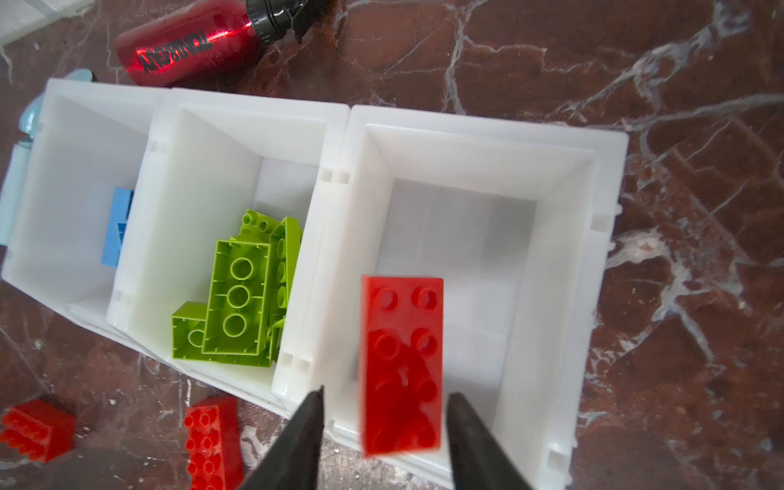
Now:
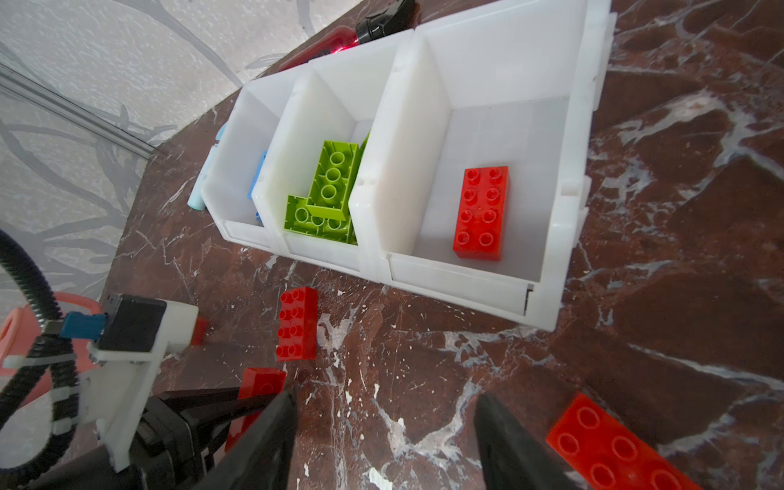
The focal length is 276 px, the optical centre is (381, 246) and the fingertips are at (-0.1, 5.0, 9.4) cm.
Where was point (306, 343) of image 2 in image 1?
[229, 465]
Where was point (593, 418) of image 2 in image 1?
out of view
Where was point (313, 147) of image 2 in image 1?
[201, 217]
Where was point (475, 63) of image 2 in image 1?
[432, 160]
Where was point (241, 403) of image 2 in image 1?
out of view
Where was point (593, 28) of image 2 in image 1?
[600, 223]
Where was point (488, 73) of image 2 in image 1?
[447, 170]
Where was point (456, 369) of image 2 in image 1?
out of view
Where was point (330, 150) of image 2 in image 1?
[229, 254]
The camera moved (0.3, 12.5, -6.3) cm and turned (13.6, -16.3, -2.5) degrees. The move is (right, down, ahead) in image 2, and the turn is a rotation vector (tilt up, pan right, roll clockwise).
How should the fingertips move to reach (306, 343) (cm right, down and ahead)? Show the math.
Match in image 1: (229, 465)
Lens distortion: small
With the camera's turn undone = (229, 465) rotated by (-13.6, 16.3, 2.5) degrees = (285, 551)
Shift in y = 551 - 343 = 208 px
Pixels from centre = 551 - 246 = 305 px
Depth = (focal length · move down - pixels from centre · move ahead) / shift = (276 · 12.5 - 305 · (-6.3)) / 208 = (3450 - (-1921.5)) / 208 = 5371.5 / 208 = 25.8 cm
Right of the camera ≈ -7.0 cm
Down from the camera ≈ 8.4 cm
Offset = (right, down, depth) - fingertips = (-7.0, 8.4, 25.8) - (-0.1, 5.0, 9.4) = (-6.9, 3.4, 16.4) cm
Between the fingers? no
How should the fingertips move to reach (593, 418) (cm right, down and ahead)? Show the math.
Match in image 1: out of view, so can't triangulate
Depth by eye ≈ 14.1 cm
Right of the camera ≈ 10.8 cm
Down from the camera ≈ 8.2 cm
Offset = (right, down, depth) - fingertips = (10.8, 8.2, 14.1) - (-0.1, 5.0, 9.4) = (10.9, 3.2, 4.7) cm
Between the fingers? no
